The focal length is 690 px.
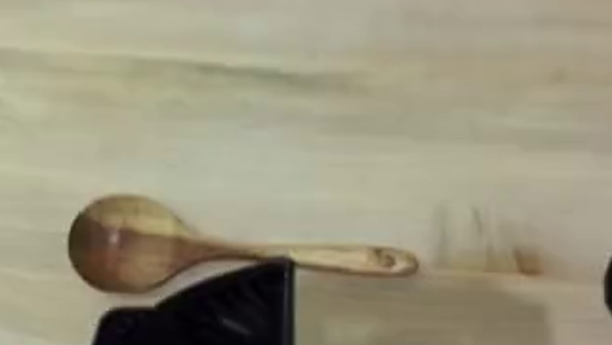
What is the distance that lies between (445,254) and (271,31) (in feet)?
0.68

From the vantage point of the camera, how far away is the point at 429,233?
0.49 metres

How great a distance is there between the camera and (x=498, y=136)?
50.2 cm

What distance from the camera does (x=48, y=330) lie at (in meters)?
0.48

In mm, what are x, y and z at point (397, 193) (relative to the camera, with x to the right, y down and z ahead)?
(65, 15, 495)

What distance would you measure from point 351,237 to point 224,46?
172 millimetres

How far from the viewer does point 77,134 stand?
516 millimetres

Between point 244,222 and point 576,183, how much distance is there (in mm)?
235

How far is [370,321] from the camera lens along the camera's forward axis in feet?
1.56

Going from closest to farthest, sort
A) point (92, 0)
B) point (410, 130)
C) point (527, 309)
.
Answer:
point (527, 309)
point (410, 130)
point (92, 0)

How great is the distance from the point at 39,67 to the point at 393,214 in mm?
288

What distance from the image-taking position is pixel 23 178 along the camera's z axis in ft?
1.67

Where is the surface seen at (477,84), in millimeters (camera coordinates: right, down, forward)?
(124, -63, 512)

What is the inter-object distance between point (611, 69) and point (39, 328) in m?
0.45

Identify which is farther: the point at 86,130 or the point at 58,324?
the point at 86,130

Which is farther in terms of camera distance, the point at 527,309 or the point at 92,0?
the point at 92,0

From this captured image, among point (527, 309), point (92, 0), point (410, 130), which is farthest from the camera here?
point (92, 0)

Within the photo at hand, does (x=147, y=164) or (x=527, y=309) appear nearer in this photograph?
(x=527, y=309)

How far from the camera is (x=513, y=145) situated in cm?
50.0

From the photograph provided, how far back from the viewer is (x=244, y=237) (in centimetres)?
49.1

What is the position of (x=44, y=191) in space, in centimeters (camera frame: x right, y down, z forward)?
(-19.1, 1.4, 50.6)

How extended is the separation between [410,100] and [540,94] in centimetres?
9.2

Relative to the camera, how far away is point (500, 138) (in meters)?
0.50
